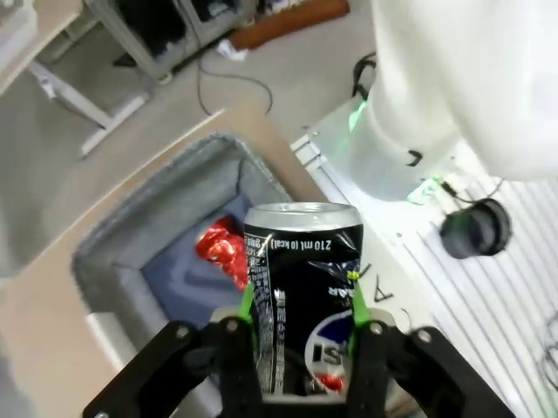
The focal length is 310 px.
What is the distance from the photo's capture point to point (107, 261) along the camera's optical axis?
0.285 meters

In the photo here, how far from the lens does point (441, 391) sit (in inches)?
3.45

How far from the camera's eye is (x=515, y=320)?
38.2cm

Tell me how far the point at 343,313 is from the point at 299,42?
42.47 inches

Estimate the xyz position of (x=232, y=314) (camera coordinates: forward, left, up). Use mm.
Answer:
(126, 22, -37)

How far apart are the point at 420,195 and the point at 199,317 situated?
329 millimetres

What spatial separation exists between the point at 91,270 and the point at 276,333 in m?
0.234

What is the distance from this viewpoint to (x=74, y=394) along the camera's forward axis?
309 mm

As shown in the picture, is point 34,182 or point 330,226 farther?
point 34,182

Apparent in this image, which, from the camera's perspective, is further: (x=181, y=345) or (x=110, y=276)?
(x=110, y=276)

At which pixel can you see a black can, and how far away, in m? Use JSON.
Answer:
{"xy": [304, 292], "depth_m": 0.128}

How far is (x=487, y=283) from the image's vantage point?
396 mm

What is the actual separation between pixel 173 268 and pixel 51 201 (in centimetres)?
102.5

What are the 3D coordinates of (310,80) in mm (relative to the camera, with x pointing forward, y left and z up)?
(934, -81, 463)

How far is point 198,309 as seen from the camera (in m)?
0.306

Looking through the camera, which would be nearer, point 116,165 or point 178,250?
point 178,250

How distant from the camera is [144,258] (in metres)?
0.314

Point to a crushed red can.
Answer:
(222, 252)

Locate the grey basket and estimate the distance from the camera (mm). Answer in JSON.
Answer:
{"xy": [132, 252], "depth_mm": 299}

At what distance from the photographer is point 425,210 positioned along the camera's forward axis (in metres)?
0.413
